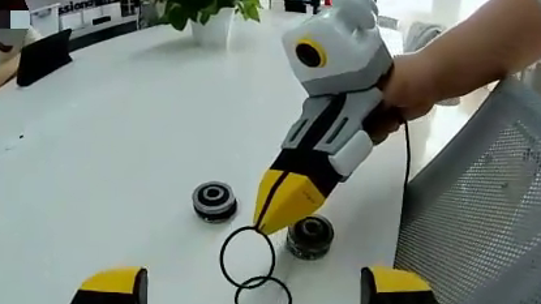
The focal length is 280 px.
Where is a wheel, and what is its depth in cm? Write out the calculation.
Position in the image: (215, 201)
Opposite edges: (192, 201), (236, 201)
Size in pixels = 236 − 192 = 44 px
Real size ≈ 4.3 cm
Depth = focal length × real size ÷ size in pixels = 280 × 4.3 ÷ 44 = 27.4 cm
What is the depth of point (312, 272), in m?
0.22
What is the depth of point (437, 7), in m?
4.02
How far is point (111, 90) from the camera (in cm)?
53.0
